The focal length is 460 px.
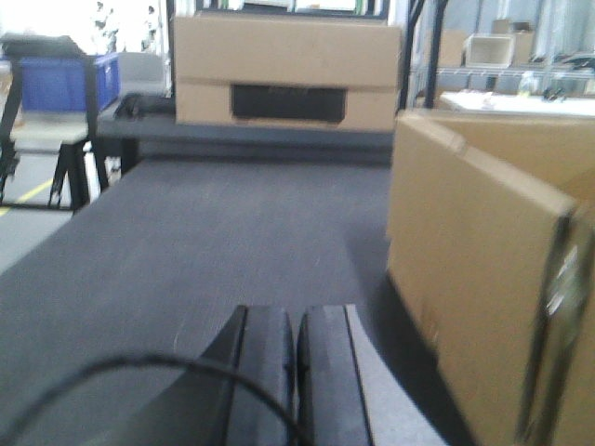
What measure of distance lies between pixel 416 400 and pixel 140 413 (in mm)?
338

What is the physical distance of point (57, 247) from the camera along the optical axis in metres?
0.589

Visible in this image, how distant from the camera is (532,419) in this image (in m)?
0.250

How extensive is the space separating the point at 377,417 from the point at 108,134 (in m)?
0.972

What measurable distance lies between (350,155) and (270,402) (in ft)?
3.082

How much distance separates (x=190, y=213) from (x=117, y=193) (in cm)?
15.5

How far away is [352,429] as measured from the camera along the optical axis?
0.068 meters

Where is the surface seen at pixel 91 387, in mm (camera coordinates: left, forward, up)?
(152, 363, -145)

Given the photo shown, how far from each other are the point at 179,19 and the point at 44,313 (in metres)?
0.661

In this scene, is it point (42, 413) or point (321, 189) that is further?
point (321, 189)

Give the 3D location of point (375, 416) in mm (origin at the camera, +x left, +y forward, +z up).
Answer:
(-13, 70, -32)

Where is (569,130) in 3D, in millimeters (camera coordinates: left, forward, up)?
(-311, 515, 80)

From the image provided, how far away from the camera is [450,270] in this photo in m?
0.352

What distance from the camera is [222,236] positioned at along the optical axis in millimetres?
638

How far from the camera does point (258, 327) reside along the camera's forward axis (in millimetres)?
91

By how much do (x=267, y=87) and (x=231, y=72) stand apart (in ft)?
0.260

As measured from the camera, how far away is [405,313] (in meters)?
0.474

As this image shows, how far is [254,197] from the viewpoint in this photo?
78.0cm

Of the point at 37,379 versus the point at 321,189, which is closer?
the point at 37,379

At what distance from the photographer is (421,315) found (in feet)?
1.430

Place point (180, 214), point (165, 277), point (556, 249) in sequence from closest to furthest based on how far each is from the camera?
point (556, 249) < point (165, 277) < point (180, 214)

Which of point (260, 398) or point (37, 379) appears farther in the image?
point (37, 379)

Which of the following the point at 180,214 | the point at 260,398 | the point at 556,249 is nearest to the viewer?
the point at 260,398
